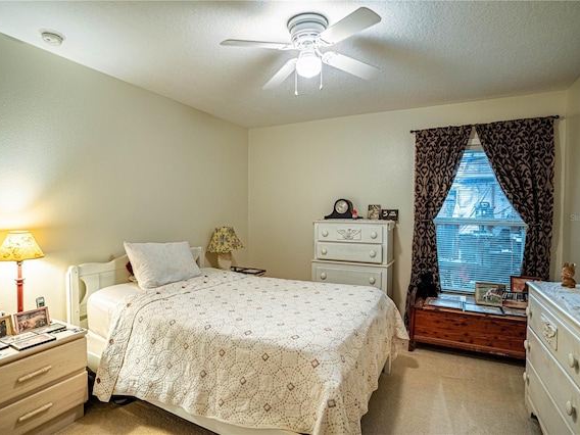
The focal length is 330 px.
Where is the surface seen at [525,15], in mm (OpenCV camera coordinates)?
(1394, -1197, 2030)

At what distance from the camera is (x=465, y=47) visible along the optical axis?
2419 mm

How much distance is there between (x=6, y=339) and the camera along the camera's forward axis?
78.1 inches

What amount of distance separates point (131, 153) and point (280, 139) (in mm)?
2121

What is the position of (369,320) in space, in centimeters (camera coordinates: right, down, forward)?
(52, 68, 223)

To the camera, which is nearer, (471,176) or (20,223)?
(20,223)

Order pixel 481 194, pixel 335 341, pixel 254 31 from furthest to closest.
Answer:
pixel 481 194 > pixel 254 31 > pixel 335 341

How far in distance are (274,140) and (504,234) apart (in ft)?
9.86

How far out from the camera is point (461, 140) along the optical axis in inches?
143

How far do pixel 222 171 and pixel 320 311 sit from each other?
8.72 ft

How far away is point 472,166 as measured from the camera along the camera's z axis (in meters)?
3.69

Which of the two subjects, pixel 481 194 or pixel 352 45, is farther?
pixel 481 194

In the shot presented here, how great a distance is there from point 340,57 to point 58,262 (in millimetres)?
2565

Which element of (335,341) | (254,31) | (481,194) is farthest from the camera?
(481,194)

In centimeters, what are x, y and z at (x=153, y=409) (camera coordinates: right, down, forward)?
(-96, 135, 231)

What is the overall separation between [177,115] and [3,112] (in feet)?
5.27

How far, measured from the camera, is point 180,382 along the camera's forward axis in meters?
1.93

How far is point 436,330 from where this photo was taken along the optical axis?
11.0 ft

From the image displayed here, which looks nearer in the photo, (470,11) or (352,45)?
(470,11)

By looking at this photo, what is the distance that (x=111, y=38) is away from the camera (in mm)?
2231

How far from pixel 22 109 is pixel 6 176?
485mm

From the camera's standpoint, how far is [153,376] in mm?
2031

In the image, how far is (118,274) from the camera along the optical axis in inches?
114
